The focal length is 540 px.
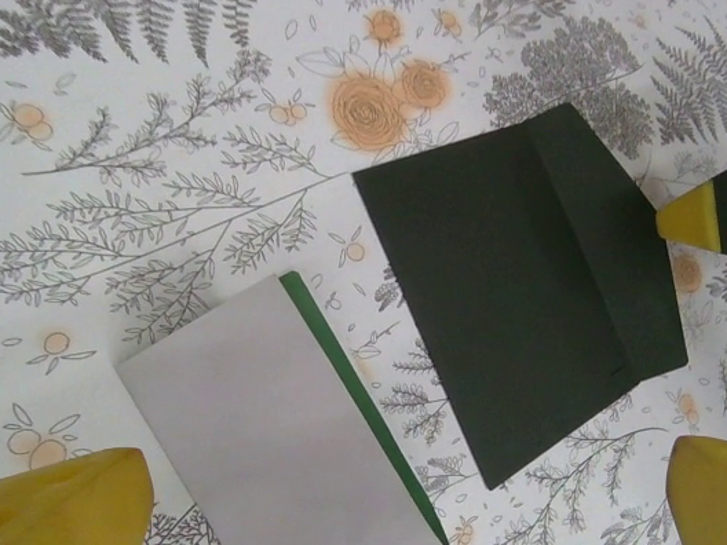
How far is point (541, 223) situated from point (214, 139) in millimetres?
187

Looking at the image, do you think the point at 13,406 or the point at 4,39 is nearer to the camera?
the point at 13,406

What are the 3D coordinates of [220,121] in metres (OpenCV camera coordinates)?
(-0.067, -0.071, 0.256)

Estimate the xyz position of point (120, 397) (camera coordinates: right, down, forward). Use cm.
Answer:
(-9.6, 5.0, 21.8)

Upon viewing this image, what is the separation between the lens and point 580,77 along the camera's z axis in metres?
0.353

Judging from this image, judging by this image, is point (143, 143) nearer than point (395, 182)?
Yes

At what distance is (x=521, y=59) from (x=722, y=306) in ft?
0.722

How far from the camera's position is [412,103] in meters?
0.298

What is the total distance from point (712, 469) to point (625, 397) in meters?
0.259

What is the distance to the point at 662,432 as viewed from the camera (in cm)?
31.5

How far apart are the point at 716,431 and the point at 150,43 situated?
15.59 inches

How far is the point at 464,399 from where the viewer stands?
27.0 cm

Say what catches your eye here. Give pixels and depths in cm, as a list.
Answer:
- floral tablecloth [156, 149]: 24.3 cm
- letter [266, 453]: 20.7 cm
- envelope [514, 307]: 29.2 cm

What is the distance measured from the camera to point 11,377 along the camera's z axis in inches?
8.12

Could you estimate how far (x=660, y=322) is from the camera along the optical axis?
1.085 ft

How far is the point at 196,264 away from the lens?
0.783ft

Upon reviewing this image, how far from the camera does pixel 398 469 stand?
0.637 ft

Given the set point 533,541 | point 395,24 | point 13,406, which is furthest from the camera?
point 395,24
